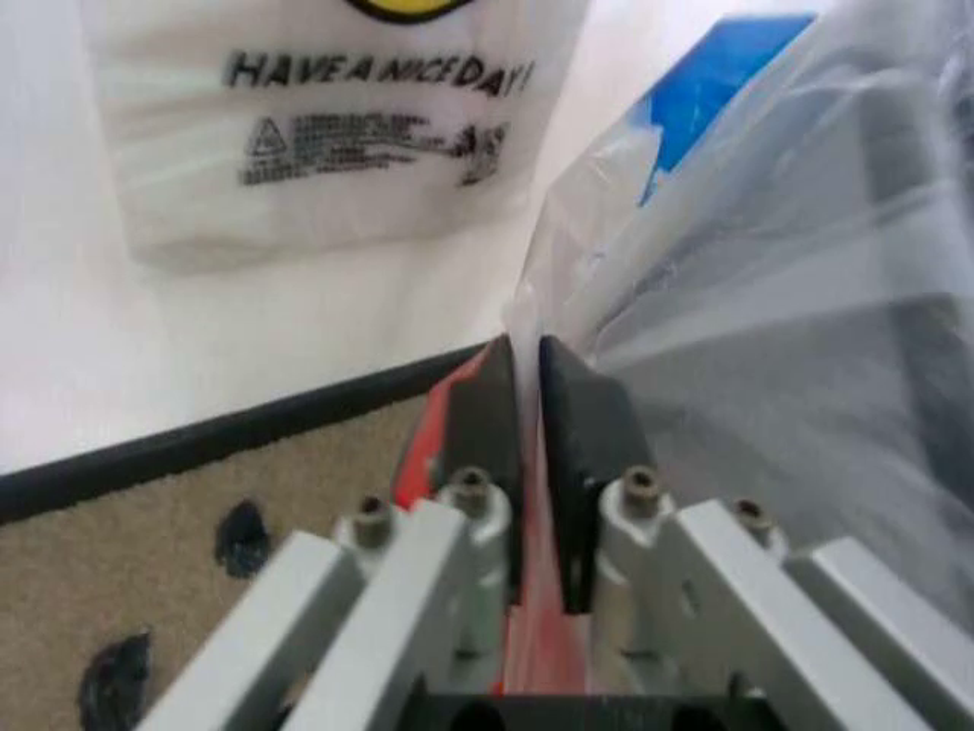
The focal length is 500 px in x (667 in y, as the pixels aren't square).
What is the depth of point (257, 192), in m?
0.309
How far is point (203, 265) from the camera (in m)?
0.333
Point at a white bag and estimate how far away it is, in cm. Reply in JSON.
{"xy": [276, 125], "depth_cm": 28.7}
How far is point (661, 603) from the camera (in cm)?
8.4
